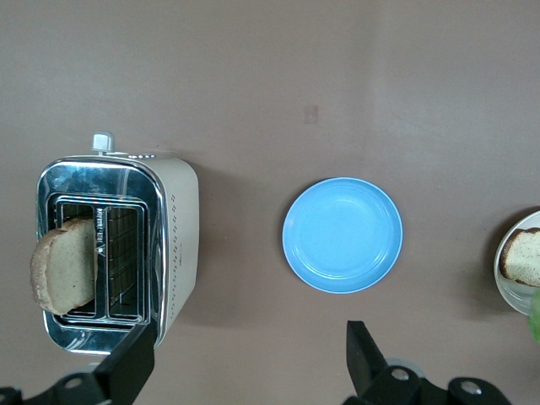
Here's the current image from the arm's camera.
Input: Does hugging the left side of the frame give more or less clearance from the toaster @ column 139, row 198 than hugging the right side?
Output: less
Input: Which side edge, right or left, could the slice @ column 62, row 273 reach only after the longer sideways trip?
Output: right
